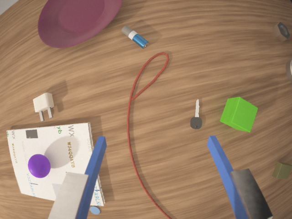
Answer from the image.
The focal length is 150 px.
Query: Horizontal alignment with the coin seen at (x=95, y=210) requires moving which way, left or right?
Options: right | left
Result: left
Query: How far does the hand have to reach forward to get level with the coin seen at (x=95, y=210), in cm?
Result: 1.2 cm.
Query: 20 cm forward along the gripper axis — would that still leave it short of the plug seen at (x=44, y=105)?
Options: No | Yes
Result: No
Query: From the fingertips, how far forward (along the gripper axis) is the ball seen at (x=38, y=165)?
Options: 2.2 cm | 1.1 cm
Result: 2.2 cm
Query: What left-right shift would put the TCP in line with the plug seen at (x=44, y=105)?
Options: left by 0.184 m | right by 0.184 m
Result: left by 0.184 m
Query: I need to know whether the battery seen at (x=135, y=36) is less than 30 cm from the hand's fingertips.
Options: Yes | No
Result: Yes
